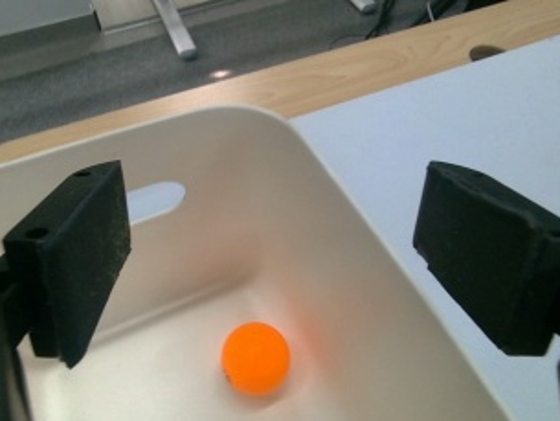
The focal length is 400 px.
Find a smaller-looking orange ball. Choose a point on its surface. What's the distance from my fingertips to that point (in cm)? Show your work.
Where the fingertips would meet: pixel (265, 203), depth ≈ 10.8 cm
Smaller-looking orange ball: pixel (254, 353), depth ≈ 23.1 cm
Ahead = object depth - fingertip depth = 23.1 - 10.8 = 12.3 cm
Right of the fingertips ≈ -0.1 cm
Down from the fingertips ≈ 8.2 cm
Total distance = sqrt(ahead^2 + right^2 + down^2) = sqrt(12.3^2 + (-0.1)^2 + 8.2^2) = 14.8 cm
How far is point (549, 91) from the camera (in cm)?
39.3
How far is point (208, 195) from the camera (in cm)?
21.2
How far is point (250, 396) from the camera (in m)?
0.24
